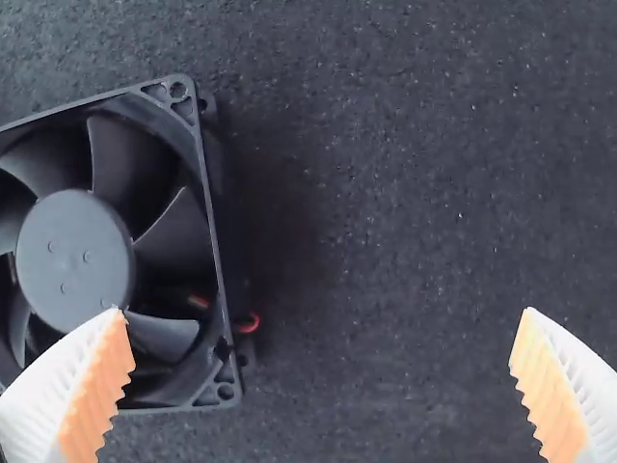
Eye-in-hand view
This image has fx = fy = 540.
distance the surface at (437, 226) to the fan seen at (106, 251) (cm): 10.3
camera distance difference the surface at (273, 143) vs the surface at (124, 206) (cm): 2.6
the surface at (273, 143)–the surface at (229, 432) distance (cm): 10.2
